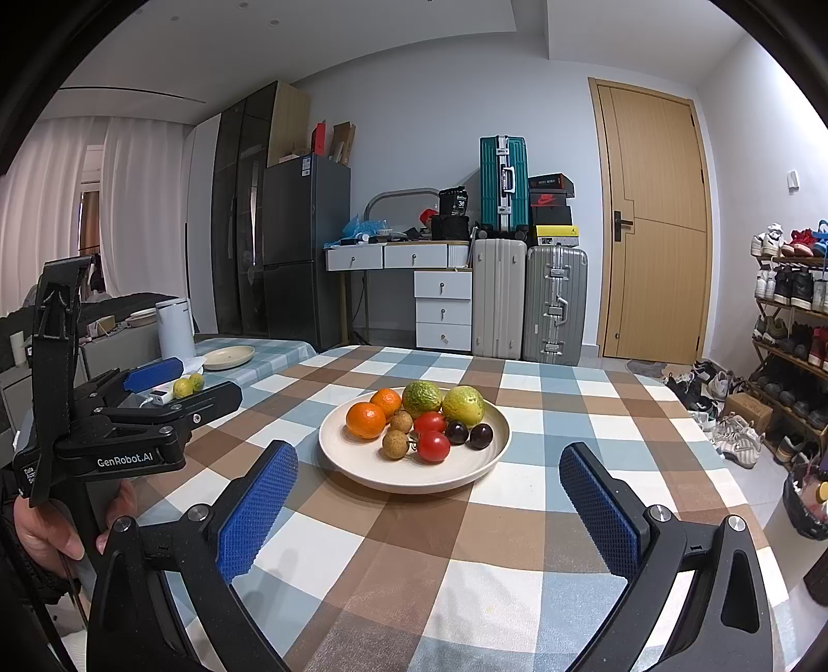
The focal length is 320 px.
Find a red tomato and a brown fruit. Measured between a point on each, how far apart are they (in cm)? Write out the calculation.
Red tomato: pixel (432, 446), depth ≈ 28.2 cm
Brown fruit: pixel (401, 421), depth ≈ 33.0 cm
Difference across the image ≈ 3.6 cm
Depth difference = 33.0 - 28.2 = 4.8 cm
Total distance = sqrt(difference across the image^2 + depth difference^2) = sqrt(3.6^2 + 4.8^2) = 6.0 cm
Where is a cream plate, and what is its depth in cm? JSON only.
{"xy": [357, 458], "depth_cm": 29.4}
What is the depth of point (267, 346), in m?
1.029
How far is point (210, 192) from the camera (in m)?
2.128
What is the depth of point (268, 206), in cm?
190.5
